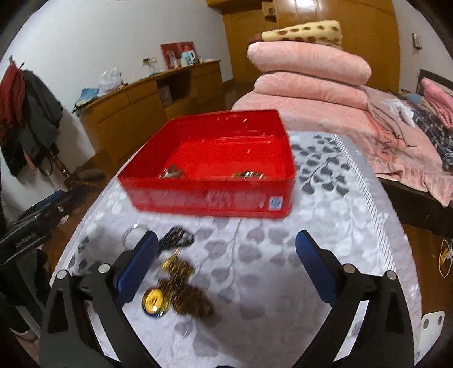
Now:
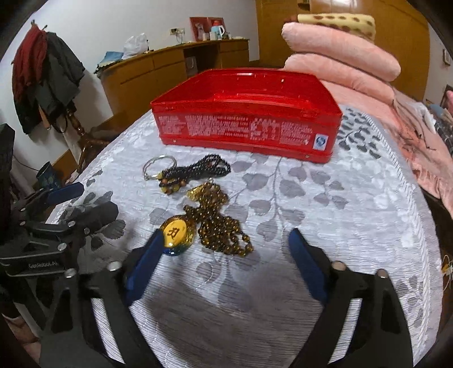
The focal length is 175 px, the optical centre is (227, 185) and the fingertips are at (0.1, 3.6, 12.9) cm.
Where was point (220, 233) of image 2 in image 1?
[188, 300]
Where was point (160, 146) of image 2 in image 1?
[134, 212]
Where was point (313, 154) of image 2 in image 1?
[271, 212]
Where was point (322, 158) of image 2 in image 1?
[281, 214]
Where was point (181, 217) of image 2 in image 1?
[157, 289]
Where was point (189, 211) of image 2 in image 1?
[162, 283]
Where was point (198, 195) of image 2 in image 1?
[168, 268]
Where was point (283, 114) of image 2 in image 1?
[235, 185]
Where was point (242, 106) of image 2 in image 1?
[198, 183]
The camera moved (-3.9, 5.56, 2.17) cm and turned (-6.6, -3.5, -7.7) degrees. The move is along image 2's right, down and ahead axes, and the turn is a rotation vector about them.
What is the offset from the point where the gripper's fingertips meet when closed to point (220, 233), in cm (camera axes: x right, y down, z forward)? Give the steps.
Same point in image 1: (188, 300)
Lens distortion: too large to triangulate
Depth ≈ 13.9 cm
Right of the camera = (x − centre x) × depth / focal length = (220 − 227) × 13.9 / 175 = -0.6 cm
Down from the camera = (y − centre y) × depth / focal length = (233 − 185) × 13.9 / 175 = 3.8 cm
Offset = (right, down, depth) − fingertips = (-0.6, 3.8, 13.9) − (0.1, 3.6, 12.9) = (-0.7, 0.2, 1.0) cm
Is that point where the fingertips would close? maybe
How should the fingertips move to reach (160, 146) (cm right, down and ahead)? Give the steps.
Same point in image 1: (134, 212)
Lens distortion: too large to triangulate
Depth ≈ 24.9 cm
Right of the camera ≈ -10.3 cm
Down from the camera ≈ -5.9 cm
Offset = (right, down, depth) − fingertips = (-10.3, -5.9, 24.9) − (0.1, 3.6, 12.9) = (-10.4, -9.5, 12.0) cm
Is that point where the fingertips would close? no
